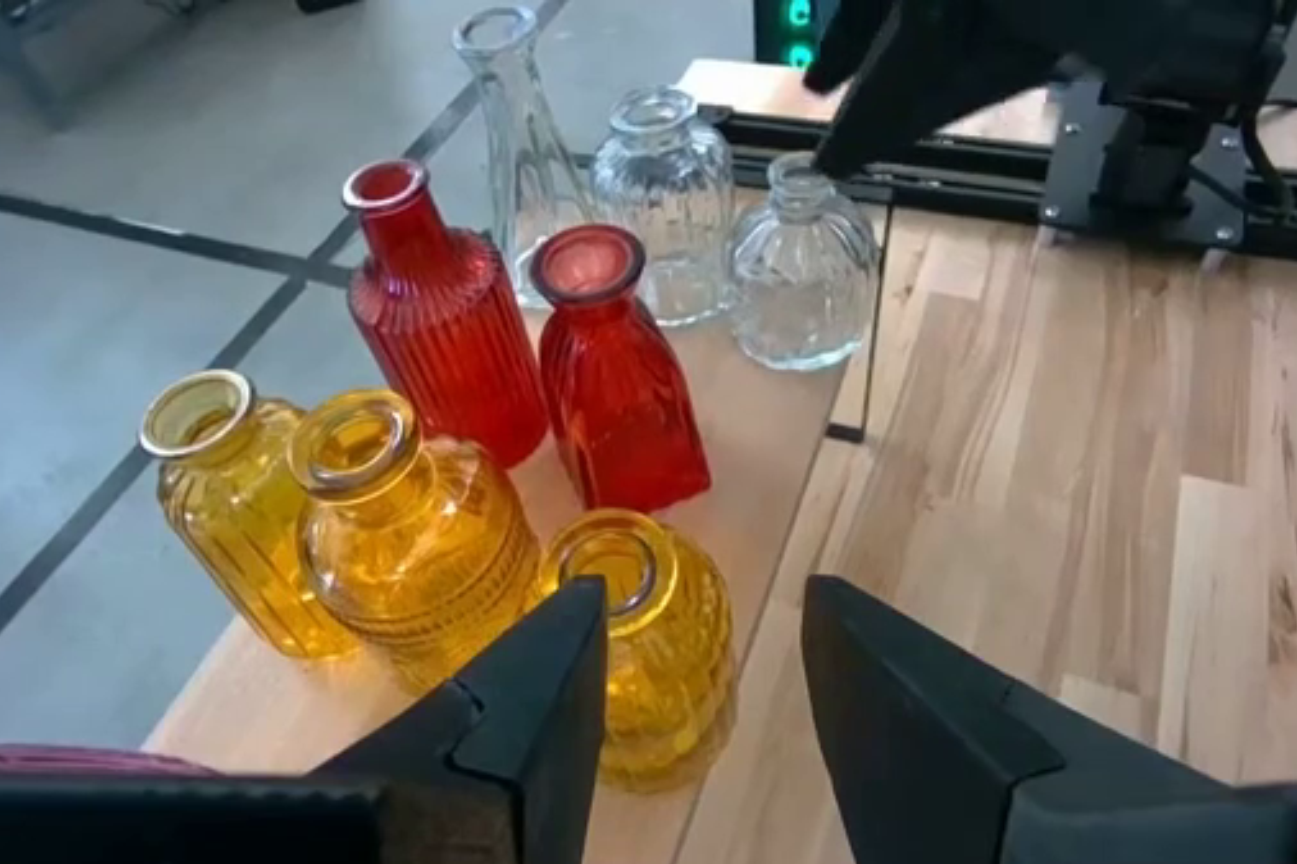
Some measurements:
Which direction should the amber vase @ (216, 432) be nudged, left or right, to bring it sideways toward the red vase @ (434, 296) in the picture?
right

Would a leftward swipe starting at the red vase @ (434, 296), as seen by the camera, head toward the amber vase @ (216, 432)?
yes

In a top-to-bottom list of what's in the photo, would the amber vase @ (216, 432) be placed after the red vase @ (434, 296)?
yes

